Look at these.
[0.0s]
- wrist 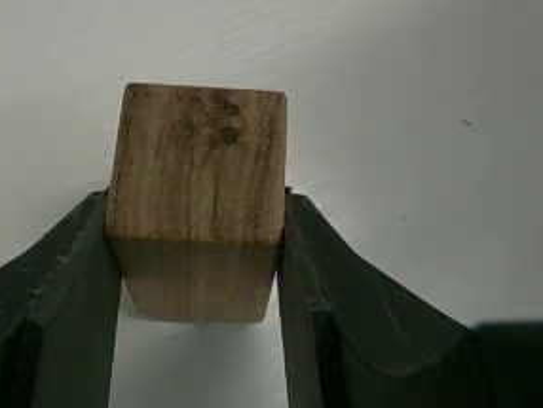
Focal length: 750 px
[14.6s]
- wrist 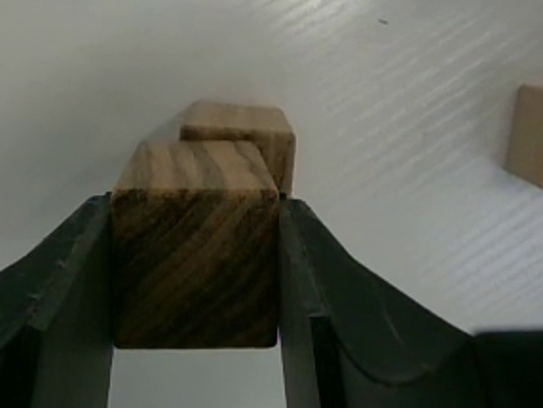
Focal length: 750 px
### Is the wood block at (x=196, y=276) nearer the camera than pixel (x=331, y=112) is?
yes

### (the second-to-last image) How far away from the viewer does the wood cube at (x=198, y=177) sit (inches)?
Somewhere near 5.0 in.

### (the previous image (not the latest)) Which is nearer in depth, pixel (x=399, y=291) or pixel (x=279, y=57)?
Pixel (x=399, y=291) is the nearer one.

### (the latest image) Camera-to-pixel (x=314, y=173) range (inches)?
9.9 in.

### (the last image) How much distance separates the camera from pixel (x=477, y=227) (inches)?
The depth is 10.1 in.

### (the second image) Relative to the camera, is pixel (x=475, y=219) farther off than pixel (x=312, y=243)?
yes

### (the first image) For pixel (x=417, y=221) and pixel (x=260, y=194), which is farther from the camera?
Pixel (x=417, y=221), by depth.

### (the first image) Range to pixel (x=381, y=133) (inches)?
It's 7.9 in away.

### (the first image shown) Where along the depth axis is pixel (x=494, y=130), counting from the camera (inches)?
Somewhere near 8.2 in.

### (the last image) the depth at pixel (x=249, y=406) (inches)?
It's 10.6 in away.

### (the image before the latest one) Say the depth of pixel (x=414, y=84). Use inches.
I'd say 8.1 in.

